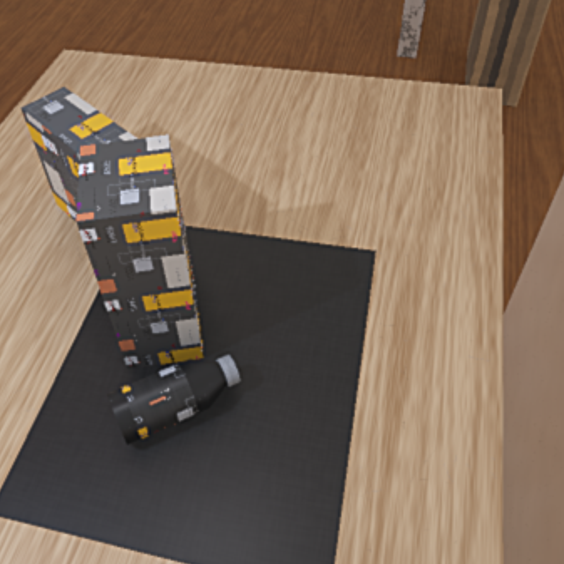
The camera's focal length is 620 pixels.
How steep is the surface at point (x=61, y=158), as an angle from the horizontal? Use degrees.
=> 90
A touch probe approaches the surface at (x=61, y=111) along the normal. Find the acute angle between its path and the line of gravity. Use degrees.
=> 0
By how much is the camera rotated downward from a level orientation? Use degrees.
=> 50
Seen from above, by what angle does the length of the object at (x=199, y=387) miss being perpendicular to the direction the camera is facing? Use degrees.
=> 28
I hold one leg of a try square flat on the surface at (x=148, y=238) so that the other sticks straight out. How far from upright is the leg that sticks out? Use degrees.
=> 90
